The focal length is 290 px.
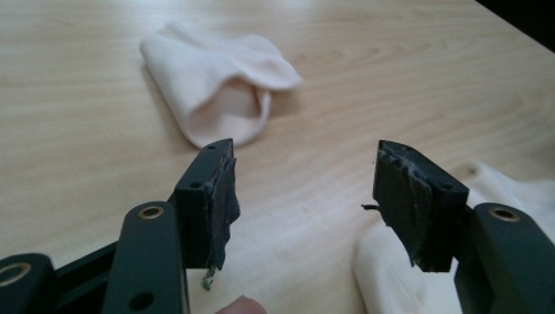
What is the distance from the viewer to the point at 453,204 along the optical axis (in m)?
0.070

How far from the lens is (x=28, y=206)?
12.0 centimetres

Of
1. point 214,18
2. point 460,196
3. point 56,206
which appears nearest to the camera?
point 460,196

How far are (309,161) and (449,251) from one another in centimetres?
10.6

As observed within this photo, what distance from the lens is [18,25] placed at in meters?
0.183

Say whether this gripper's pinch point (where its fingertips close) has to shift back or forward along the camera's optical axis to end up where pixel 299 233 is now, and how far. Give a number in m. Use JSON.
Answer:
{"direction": "forward", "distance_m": 0.031}

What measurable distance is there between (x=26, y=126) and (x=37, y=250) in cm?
6.8

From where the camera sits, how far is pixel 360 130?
205 mm

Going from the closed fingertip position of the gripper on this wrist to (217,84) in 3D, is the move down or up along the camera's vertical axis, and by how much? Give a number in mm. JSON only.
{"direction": "up", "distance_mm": 47}

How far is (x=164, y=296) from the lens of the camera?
4.6 centimetres

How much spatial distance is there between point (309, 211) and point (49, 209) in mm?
120

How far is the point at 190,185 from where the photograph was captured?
7.2 cm

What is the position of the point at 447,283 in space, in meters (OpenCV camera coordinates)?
(0.086, 0.064, 0.144)

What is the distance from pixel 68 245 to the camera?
11.5 cm

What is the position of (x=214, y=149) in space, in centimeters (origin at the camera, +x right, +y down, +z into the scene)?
(-2.1, -0.2, 9.3)

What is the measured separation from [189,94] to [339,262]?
0.115 m

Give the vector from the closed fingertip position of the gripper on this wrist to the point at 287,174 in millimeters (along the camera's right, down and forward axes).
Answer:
(-4, 3, 51)

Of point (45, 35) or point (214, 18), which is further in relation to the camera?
point (214, 18)

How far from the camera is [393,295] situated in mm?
137

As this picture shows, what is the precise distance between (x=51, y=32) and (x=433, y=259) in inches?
9.74

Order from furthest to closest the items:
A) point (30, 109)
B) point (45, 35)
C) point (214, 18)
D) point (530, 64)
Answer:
point (530, 64) → point (214, 18) → point (45, 35) → point (30, 109)

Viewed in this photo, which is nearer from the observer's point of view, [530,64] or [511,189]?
[511,189]

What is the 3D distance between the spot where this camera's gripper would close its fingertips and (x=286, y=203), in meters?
0.043

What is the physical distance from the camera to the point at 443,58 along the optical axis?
31.6cm

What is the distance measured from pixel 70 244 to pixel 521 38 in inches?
23.45

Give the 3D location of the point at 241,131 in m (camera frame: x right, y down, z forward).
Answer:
(-0.022, -0.015, 0.169)

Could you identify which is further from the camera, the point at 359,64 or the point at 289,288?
the point at 359,64
